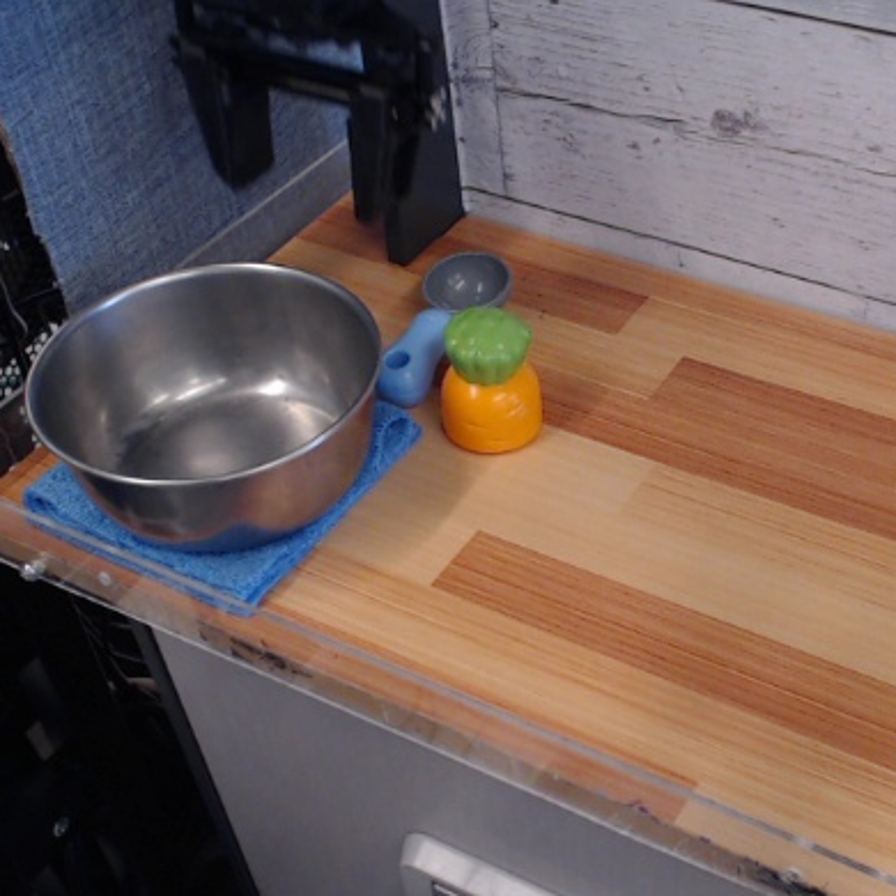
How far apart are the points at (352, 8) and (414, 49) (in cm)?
3.7
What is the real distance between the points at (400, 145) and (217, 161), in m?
0.067
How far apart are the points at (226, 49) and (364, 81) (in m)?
0.053
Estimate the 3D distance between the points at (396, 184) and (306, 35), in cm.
6.2
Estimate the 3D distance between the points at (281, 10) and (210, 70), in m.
0.038
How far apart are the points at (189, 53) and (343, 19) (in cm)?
5.6
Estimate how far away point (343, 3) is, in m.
0.460
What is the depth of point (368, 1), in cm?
47.2
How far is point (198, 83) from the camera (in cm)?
47.7
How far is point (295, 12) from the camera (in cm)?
44.9
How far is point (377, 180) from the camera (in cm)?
47.4
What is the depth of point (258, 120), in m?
0.503
